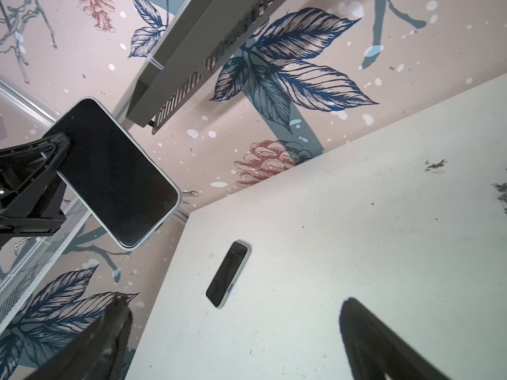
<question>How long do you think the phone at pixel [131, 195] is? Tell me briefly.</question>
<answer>The estimate for the length of the phone at pixel [131, 195] is 0.149 m.</answer>
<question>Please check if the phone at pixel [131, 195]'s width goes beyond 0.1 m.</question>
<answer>no</answer>
